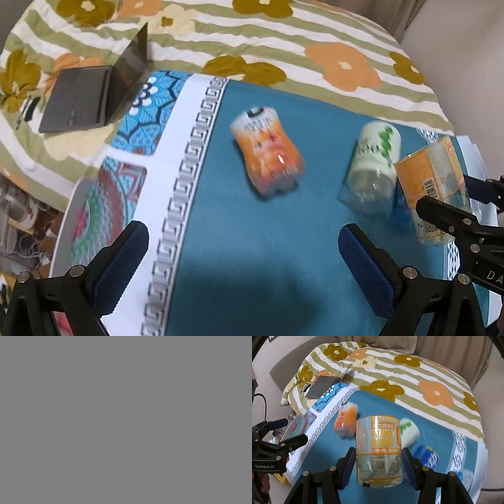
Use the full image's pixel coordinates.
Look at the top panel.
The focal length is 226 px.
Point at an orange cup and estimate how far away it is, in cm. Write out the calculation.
Pixel: (268, 155)
Endpoints: (244, 159), (291, 140)
Span in the image = √((291 - 244)² + (159 - 140)²) = 51 px
Physical span ≈ 5.2 cm
Distance = focal length · physical span / span in the image = 226 · 5.2 / 51 = 23.0 cm
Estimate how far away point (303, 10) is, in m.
0.814
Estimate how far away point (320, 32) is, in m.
0.764
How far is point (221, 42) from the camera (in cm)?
69.0
